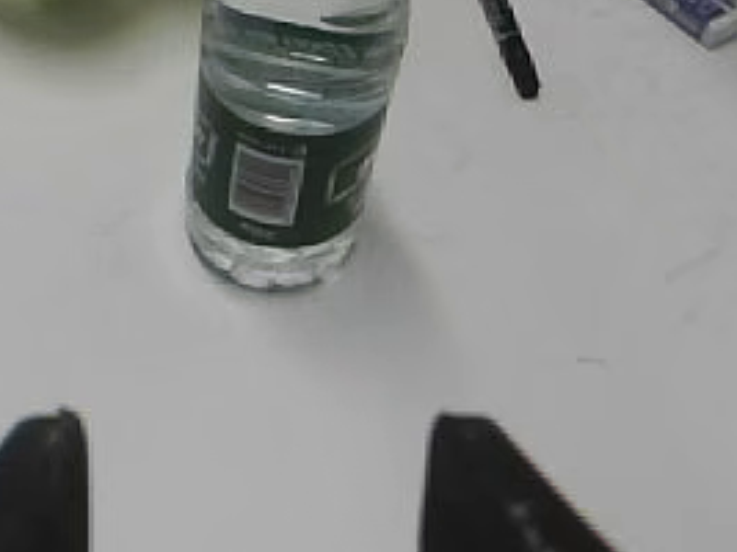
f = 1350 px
Query: please estimate depth for the spot at pixel 216,351
A. 158.2 centimeters
B. 81.7 centimeters
C. 42.2 centimeters
D. 306.4 centimeters
Result: C
Query: In this picture, how far from the camera is the spot at pixel 89,75?
A. 22.5 centimeters
B. 48.7 centimeters
C. 105.4 centimeters
D. 228.0 centimeters
Result: B
Query: Looking from the camera, how much further away is the spot at pixel 633,222 than the spot at pixel 103,340?
A. 19.2 centimeters
B. 6.8 centimeters
C. 11.4 centimeters
Result: B
Query: Where along the depth axis is the spot at pixel 705,470, counting from the camera?
A. 42.7 centimeters
B. 28.6 centimeters
Result: A
Query: Find the distance between the spot at pixel 401,390 and the camera.
A. 16.1 centimeters
B. 42.6 centimeters
C. 26.1 centimeters
Result: B
Query: the depth at the spot at pixel 48,205?
A. 116.7 centimeters
B. 72.2 centimeters
C. 44.6 centimeters
D. 188.8 centimeters
Result: C
Query: How far do you reckon the spot at pixel 216,351 is from the spot at pixel 48,205?
A. 8.0 centimeters
B. 12.4 centimeters
Result: A
